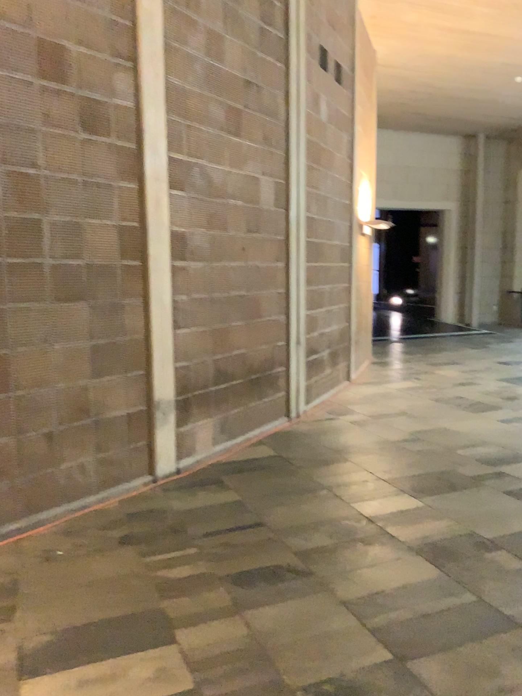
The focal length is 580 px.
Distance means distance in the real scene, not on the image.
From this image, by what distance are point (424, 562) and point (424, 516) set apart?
569 millimetres

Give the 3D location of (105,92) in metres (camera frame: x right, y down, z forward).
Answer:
(-0.97, -1.60, 3.63)

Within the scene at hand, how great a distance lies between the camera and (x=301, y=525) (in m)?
3.43

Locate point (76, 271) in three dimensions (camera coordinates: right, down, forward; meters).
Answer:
(-1.14, -0.47, 3.56)

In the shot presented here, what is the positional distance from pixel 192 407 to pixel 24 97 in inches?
94.6

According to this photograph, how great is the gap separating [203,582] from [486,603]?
51.6 inches

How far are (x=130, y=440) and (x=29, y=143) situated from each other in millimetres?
1991

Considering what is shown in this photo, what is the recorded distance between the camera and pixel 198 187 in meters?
4.41

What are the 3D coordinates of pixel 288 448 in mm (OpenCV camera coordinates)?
(234, 860, 4956)

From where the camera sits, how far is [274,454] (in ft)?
15.8

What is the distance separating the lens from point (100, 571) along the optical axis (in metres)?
2.93

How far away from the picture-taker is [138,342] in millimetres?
4006

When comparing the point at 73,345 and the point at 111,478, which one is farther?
the point at 111,478

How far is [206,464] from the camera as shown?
14.9 feet

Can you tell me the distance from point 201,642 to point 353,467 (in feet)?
7.43

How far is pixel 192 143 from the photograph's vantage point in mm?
4324

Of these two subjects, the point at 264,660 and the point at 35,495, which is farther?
the point at 35,495

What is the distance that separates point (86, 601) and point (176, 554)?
55 centimetres

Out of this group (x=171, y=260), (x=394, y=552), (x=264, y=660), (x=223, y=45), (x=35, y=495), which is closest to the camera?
(x=264, y=660)

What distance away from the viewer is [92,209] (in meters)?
3.61

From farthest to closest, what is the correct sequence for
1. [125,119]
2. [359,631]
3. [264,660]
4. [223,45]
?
1. [223,45]
2. [125,119]
3. [359,631]
4. [264,660]

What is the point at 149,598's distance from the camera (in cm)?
269

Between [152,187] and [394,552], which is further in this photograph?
[152,187]
